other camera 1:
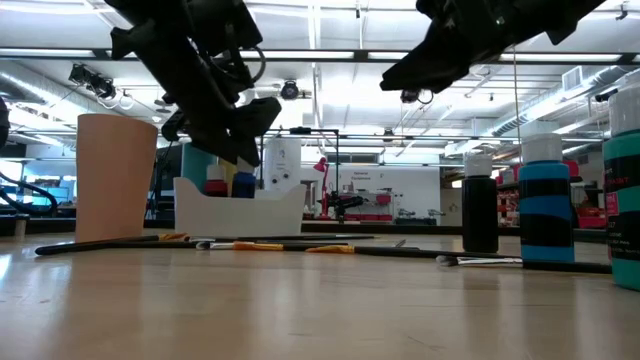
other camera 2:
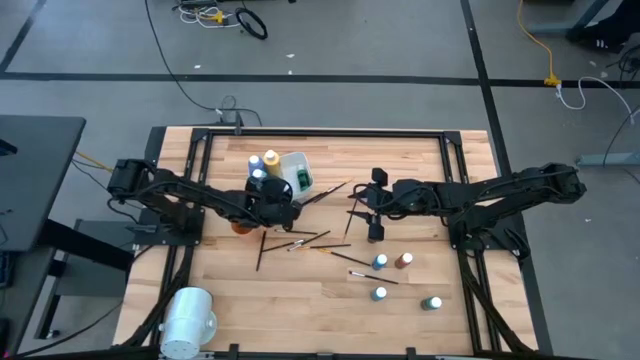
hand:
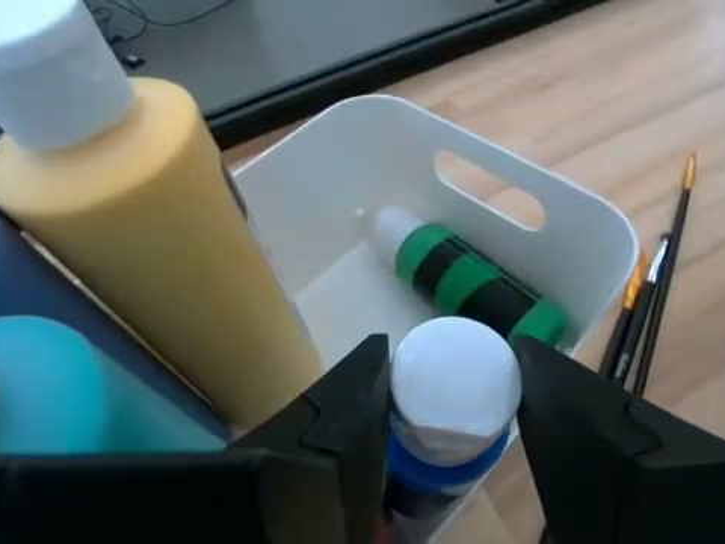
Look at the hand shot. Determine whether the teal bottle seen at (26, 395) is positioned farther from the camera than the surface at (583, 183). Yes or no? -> no
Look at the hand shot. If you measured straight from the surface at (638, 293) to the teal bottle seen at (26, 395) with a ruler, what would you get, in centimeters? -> 23.6cm
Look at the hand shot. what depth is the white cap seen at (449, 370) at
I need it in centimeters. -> 9.5cm
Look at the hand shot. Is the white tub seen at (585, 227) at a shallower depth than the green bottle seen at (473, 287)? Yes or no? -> yes
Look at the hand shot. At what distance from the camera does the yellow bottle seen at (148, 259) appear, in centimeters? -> 12.3cm
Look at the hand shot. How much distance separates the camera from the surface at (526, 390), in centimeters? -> 8.9cm
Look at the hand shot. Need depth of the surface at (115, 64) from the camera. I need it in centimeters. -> 11.0cm
